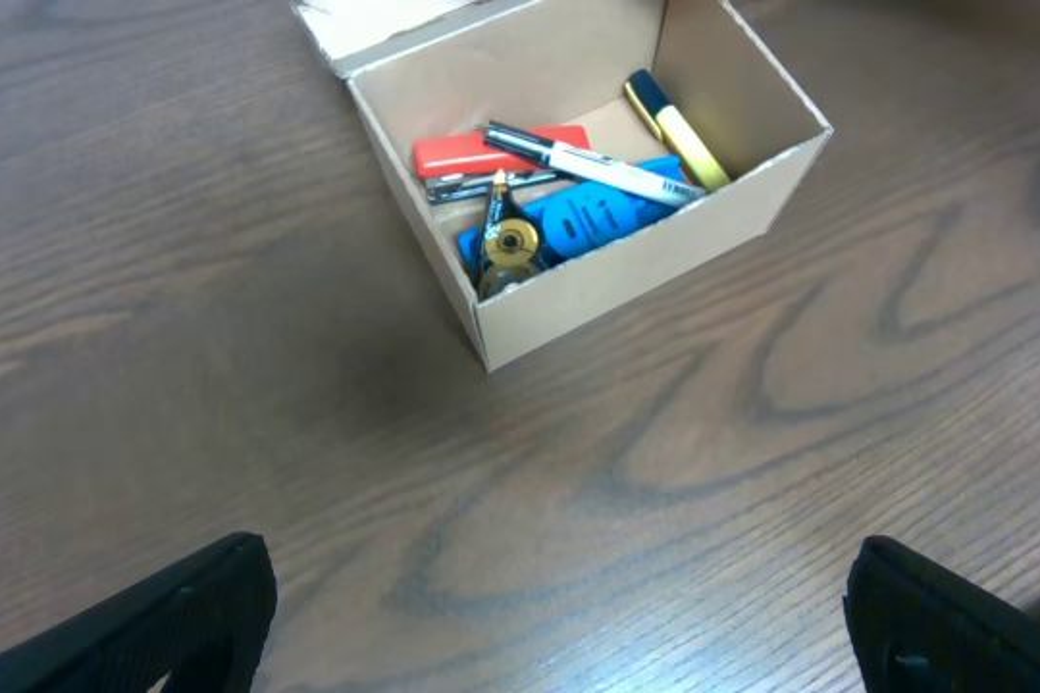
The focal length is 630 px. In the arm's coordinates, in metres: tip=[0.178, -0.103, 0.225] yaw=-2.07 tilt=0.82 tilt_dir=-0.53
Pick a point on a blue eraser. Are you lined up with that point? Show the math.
Blue eraser: pixel (586, 214)
Spot straight below the gripper: (537, 577)
Error right in the picture ≈ 0.024 m
Error up in the picture ≈ 0.193 m
Picture right, in the arm's axes = (cos(yaw), sin(yaw)) = (cos(-2.07), sin(-2.07)) = (-0.479, -0.878)
Picture up, in the arm's axes = (-sin(yaw), cos(yaw)) = (0.878, -0.479)
Move = error right × picture right + error up × picture up = 0.024 × (-0.479, -0.878) + 0.193 × (0.878, -0.479) = (0.158, -0.114) m
Goal = tip + move = (0.178, -0.103) + (0.158, -0.114) = (0.336, -0.217) m
Length of the move = √(0.158² + (-0.114)²) = 0.195 m
Lined up (within 0.02 m)? 0.195 ≥ 0.02, so no
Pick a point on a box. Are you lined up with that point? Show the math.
Box: pixel (445, 64)
Spot straight below the gripper: (537, 577)
Error right in the picture ≈ -0.051 m
Error up in the picture ≈ 0.244 m
Picture right, in the arm's axes = (cos(yaw), sin(yaw)) = (cos(-2.07), sin(-2.07)) = (-0.479, -0.878)
Picture up, in the arm's axes = (-sin(yaw), cos(yaw)) = (0.878, -0.479)
Move = error right × picture right + error up × picture up = -0.051 × (-0.479, -0.878) + 0.244 × (0.878, -0.479) = (0.239, -0.072) m
Goal = tip + move = (0.178, -0.103) + (0.239, -0.072) = (0.417, -0.175) m
Length of the move = √(0.239² + (-0.072)²) = 0.250 m
Lined up (within 0.02 m)? 0.250 ≥ 0.02, so no
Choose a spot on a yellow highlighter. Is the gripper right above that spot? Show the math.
Yellow highlighter: pixel (655, 108)
Spot straight below the gripper: (537, 577)
Error right in the picture ≈ 0.069 m
Error up in the picture ≈ 0.276 m
Picture right, in the arm's axes = (cos(yaw), sin(yaw)) = (cos(-2.07), sin(-2.07)) = (-0.479, -0.878)
Picture up, in the arm's axes = (-sin(yaw), cos(yaw)) = (0.878, -0.479)
Move = error right × picture right + error up × picture up = 0.069 × (-0.479, -0.878) + 0.276 × (0.878, -0.479) = (0.209, -0.193) m
Goal = tip + move = (0.178, -0.103) + (0.209, -0.193) = (0.387, -0.296) m
Length of the move = √(0.209² + (-0.193)²) = 0.284 m
Lined up (within 0.02 m)? 0.284 ≥ 0.02, so no
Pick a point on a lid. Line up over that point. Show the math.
Lid: pixel (364, 29)
Spot straight below the gripper: (537, 577)
Error right in the picture ≈ -0.119 m
Error up in the picture ≈ 0.337 m
Picture right, in the arm's axes = (cos(yaw), sin(yaw)) = (cos(-2.07), sin(-2.07)) = (-0.479, -0.878)
Picture up, in the arm's axes = (-sin(yaw), cos(yaw)) = (0.878, -0.479)
Move = error right × picture right + error up × picture up = -0.119 × (-0.479, -0.878) + 0.337 × (0.878, -0.479) = (0.353, -0.057) m
Goal = tip + move = (0.178, -0.103) + (0.353, -0.057) = (0.531, -0.160) m
Length of the move = √(0.353² + (-0.057)²) = 0.358 m
Lined up already (within 0.02 m)? 0.358 ≥ 0.02, so no
